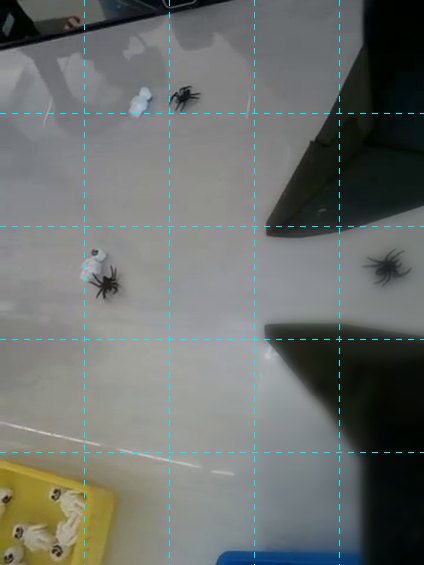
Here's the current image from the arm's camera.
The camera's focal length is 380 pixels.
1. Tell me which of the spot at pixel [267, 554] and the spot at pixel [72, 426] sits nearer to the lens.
the spot at pixel [267, 554]
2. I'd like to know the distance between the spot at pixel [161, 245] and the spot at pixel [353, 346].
~31 cm
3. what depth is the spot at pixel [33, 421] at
~33 cm
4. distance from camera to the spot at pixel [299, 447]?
~26 cm
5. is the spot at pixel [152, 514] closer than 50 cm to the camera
yes
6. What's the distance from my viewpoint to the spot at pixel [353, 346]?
~7 cm
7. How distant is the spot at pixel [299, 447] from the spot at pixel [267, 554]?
~8 cm
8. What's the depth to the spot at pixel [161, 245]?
~37 cm
